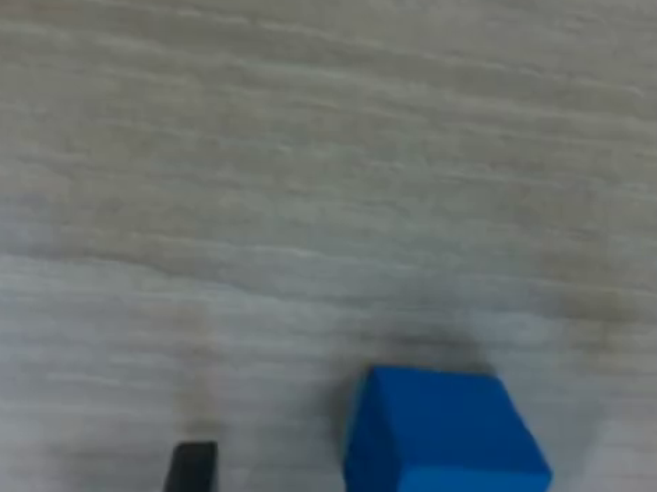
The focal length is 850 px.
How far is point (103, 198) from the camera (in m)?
0.136
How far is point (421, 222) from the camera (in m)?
0.145
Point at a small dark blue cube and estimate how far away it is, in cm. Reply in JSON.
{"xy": [434, 435], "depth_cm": 14.0}
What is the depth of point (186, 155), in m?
0.135
